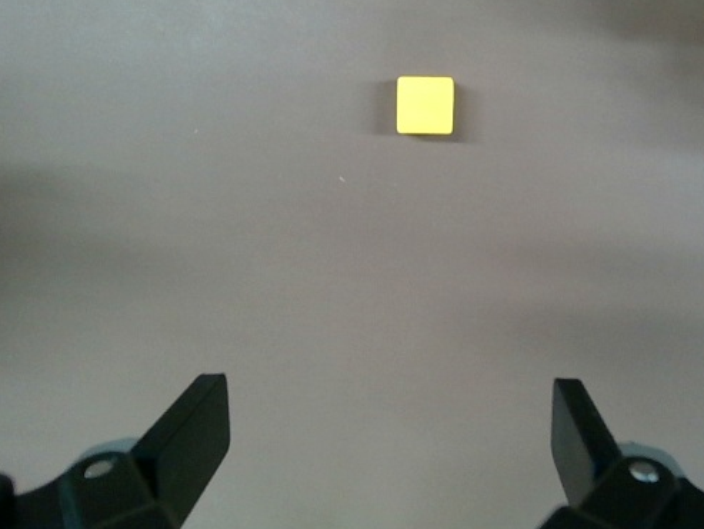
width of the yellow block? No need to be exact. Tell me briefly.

Something like 5 cm.

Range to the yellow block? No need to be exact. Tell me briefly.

Around 49 cm.

